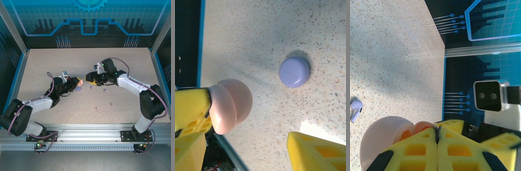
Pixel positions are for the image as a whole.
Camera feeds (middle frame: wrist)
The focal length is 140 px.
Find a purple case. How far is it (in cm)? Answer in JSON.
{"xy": [294, 72], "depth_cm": 20.9}
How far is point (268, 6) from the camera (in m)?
0.270
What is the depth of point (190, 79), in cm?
68.0
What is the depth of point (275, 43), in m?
0.262
